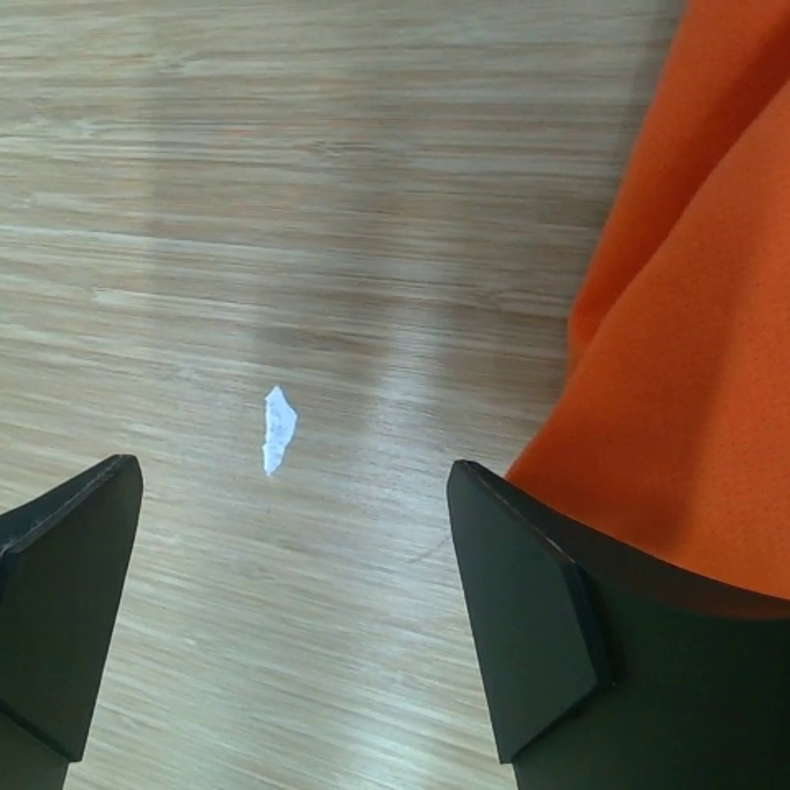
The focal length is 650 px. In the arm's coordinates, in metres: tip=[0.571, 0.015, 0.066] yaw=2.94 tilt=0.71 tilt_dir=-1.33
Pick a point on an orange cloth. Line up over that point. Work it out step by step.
Orange cloth: pixel (682, 443)
Where the gripper would land: (346, 420)
Offset right in the image ~ 0.084 m
Offset up in the image ~ 0.010 m (measured parallel to the ground, though from here the point appears below the landing spot)
Image right, in the arm's axes = (cos(yaw), sin(yaw)) = (cos(2.94), sin(2.94)) = (-0.980, 0.200)
Image up, in the arm's axes = (-sin(yaw), cos(yaw)) = (-0.200, -0.980)
Move = offset right * image right + offset up * image up = 0.084 * (-0.980, 0.200) + 0.010 * (-0.200, -0.980) = (-0.084, 0.007) m
Target = tip + move = (0.571, 0.015) + (-0.084, 0.007) = (0.487, 0.022) m
Length of the move = sqrt((-0.084)**2 + 0.007**2) = 0.084 m
Already lined up (within 0.02 m)? 0.084 >= 0.02, so no
